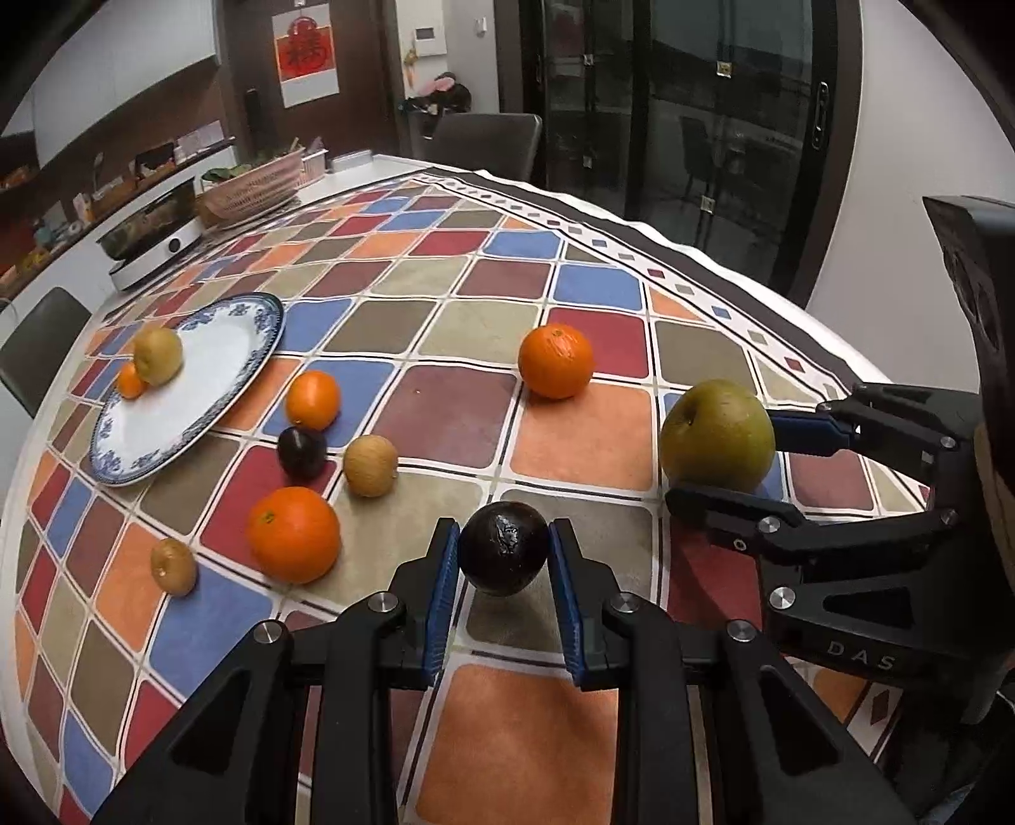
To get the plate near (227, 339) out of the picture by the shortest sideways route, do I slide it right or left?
left
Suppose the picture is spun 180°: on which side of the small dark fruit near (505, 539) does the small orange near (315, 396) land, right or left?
right
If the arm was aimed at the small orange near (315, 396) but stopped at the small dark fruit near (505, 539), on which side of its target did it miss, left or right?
right
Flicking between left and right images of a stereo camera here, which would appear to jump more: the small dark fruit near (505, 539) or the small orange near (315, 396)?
the small dark fruit
